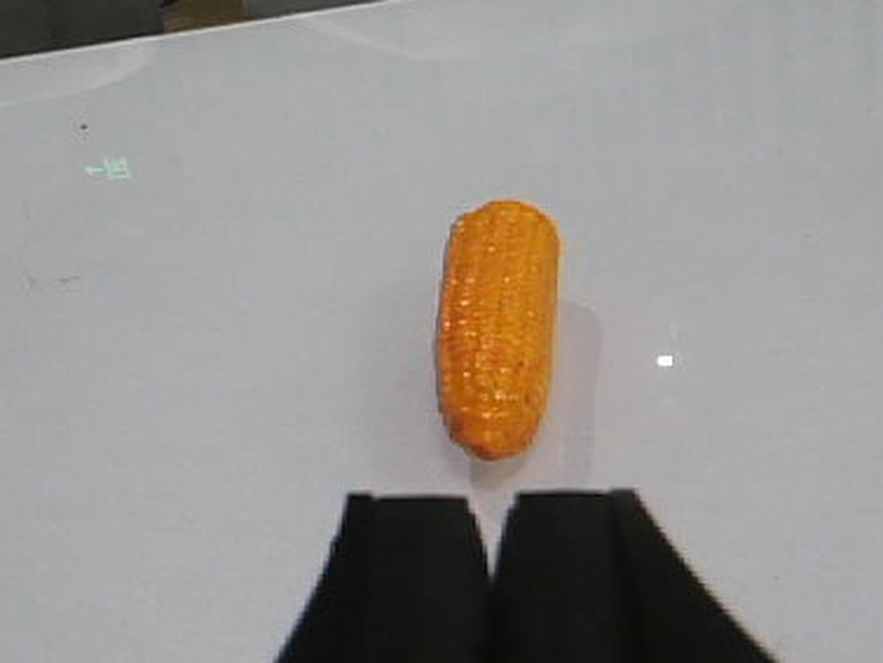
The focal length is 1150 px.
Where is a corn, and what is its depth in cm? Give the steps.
Position in the image: (495, 324)
Edge pixels: (439, 324), (554, 333)
Span in the image = sqrt((554 - 439)^2 + (333 - 324)^2) = 115 px
True span ≈ 4.1 cm
Depth = focal length * true span / span in the image = 1150 * 4.1 / 115 = 41.0 cm
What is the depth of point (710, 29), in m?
0.721
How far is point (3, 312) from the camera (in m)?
0.545
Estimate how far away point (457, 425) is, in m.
0.376
